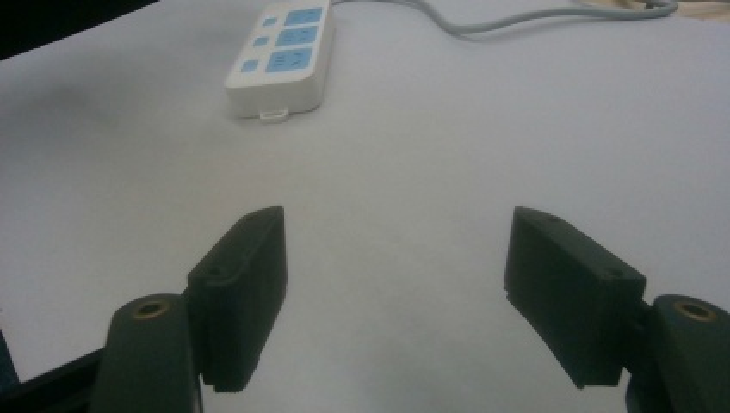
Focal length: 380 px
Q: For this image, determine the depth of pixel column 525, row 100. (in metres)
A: It's about 0.269 m away.
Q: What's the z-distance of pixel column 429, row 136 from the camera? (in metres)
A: About 0.254 m from the camera.
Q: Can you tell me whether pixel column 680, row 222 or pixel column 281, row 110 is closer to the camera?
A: It looks like pixel column 680, row 222 is nearer.
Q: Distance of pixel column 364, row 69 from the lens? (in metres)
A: Close to 0.318 m.
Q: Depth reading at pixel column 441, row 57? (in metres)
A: Estimated at 0.317 m.
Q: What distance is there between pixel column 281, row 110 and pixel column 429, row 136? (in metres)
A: 0.115 m or so.
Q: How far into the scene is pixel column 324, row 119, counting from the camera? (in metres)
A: Its depth is about 0.281 m.
